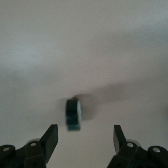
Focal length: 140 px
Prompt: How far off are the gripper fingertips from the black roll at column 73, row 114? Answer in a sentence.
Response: The distance from the fingertips to the black roll at column 73, row 114 is 4.5 cm.

